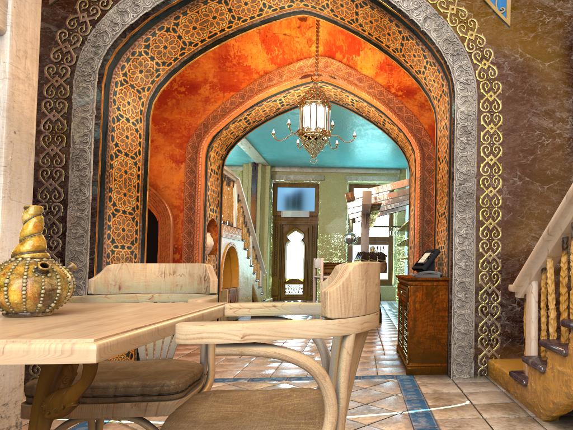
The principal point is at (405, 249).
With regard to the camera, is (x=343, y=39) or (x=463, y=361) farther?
(x=343, y=39)

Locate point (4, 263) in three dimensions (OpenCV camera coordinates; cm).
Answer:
(-117, 4, 140)

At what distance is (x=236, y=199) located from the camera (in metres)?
10.5

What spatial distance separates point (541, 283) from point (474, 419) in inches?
46.1

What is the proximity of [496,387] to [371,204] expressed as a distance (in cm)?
529

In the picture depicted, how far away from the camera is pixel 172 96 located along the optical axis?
796cm

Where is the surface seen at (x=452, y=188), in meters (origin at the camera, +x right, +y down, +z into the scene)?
(0.53, -0.64, 5.08)

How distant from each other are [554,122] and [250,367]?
4327 mm

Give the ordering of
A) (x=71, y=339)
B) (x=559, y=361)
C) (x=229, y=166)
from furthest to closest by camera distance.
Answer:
(x=229, y=166), (x=559, y=361), (x=71, y=339)

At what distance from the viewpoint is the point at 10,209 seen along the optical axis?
2754mm

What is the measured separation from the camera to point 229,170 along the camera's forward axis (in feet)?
31.3

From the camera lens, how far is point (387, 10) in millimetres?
5173

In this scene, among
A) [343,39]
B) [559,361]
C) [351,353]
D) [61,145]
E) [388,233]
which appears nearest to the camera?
[351,353]

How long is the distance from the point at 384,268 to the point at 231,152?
705 centimetres

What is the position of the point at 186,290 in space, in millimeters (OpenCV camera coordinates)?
(-1179, 226, 2619)

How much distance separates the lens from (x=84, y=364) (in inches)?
51.3

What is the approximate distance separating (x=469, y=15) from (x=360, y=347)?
4677 millimetres

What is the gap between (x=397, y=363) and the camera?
18.6 ft

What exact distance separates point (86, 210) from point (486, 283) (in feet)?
13.4

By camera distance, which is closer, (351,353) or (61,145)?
(351,353)

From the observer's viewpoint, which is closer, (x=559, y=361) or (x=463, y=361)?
(x=559, y=361)

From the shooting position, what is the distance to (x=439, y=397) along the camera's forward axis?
4193 millimetres

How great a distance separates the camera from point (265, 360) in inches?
229
